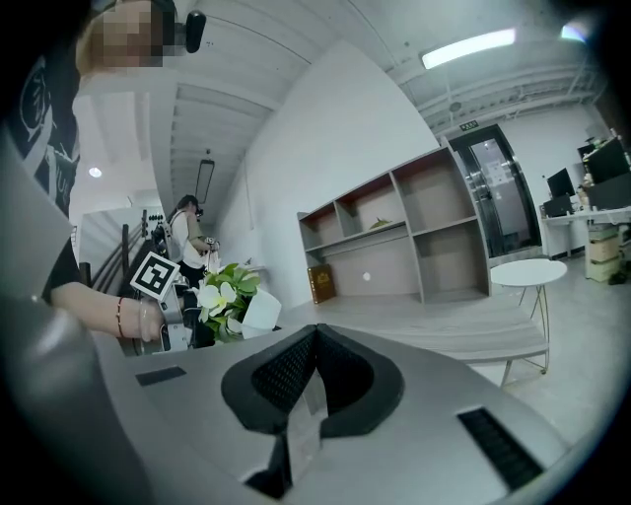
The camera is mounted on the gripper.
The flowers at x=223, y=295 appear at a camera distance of 18 cm.
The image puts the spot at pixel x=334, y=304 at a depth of 79 cm.
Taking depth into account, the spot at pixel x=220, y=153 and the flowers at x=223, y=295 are 267 cm apart.
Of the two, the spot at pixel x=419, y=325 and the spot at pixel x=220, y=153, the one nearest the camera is the spot at pixel x=419, y=325.
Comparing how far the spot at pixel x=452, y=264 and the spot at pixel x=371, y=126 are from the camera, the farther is the spot at pixel x=371, y=126.
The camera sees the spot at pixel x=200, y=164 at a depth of 152 cm.
